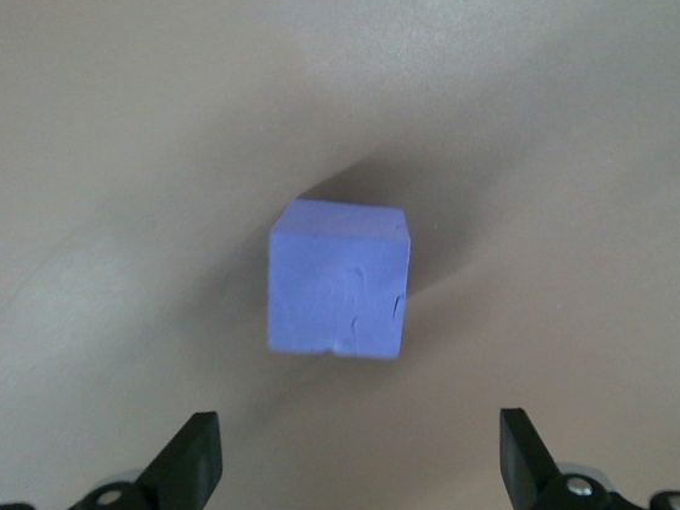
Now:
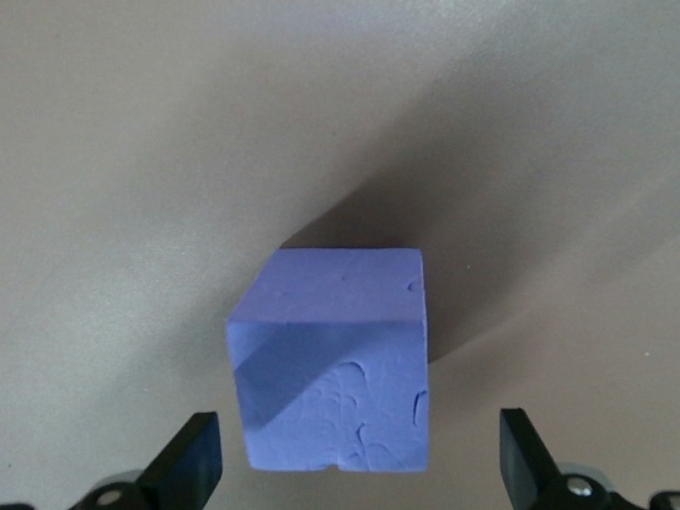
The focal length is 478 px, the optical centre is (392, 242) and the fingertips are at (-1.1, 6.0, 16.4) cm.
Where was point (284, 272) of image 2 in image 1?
[304, 212]
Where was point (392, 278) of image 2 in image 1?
[384, 221]
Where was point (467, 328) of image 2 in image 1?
[434, 272]
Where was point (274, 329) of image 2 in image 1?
[304, 239]
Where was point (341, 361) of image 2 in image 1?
[349, 267]
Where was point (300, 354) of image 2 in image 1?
[320, 260]
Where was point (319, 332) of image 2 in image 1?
[335, 244]
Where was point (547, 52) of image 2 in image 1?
[504, 78]
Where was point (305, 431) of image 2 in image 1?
[315, 320]
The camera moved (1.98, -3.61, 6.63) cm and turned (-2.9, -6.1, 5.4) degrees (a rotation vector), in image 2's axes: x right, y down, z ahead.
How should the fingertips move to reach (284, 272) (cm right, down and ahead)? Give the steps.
Match in image 1: (304, 212)
Lens distortion: small
With the camera's turn undone = (304, 212) rotated by (2.9, 6.1, -5.4) degrees = (352, 194)
Parallax in y = 194 − 272 = -78 px
Pixels from centre = 194 − 242 = -48 px
Depth = (focal length × move down − pixels from centre × move ahead) / parallax = (478 × (-3.61) − (-48) × 6.63) / (-78) = (-1725.58 − (-318.24)) / (-78) = -1407.34 / (-78) = 18.0 cm
Right of the camera = (x − centre x) × depth / focal length = (284 − 392) × 18.0 / 478 = -4.1 cm
Down from the camera = (y − centre y) × depth / focal length = (272 − 242) × 18.0 / 478 = 1.1 cm
From the fingertips = (right, down, depth) − fingertips = (-4.1, 1.1, 18.0) − (-1.1, 6.0, 16.4) = (-3.0, -4.9, 1.6) cm
Would the fingertips close on that exact spot? no
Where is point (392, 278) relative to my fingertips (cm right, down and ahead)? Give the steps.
Match in image 1: (384, 221)
Lens distortion: small
With the camera's turn undone = (384, 221) rotated by (2.9, 6.1, -5.4) degrees = (432, 195)
Parallax in y = 195 − 278 = -83 px
Pixels from centre = 195 − 242 = -47 px
Depth = (focal length × move down − pixels from centre × move ahead) / parallax = (478 × (-3.61) − (-47) × 6.63) / (-83) = (-1725.58 − (-311.61)) / (-83) = -1413.97 / (-83) = 17.0 cm
Right of the camera = (x − centre x) × depth / focal length = (392 − 392) × 17.0 / 478 = 0.0 cm
Down from the camera = (y − centre y) × depth / focal length = (278 − 242) × 17.0 / 478 = 1.3 cm
From the fingertips = (right, down, depth) − fingertips = (0.0, 1.3, 17.0) − (-1.1, 6.0, 16.4) = (1.1, -4.7, 0.6) cm
Would the fingertips close on that exact spot? no
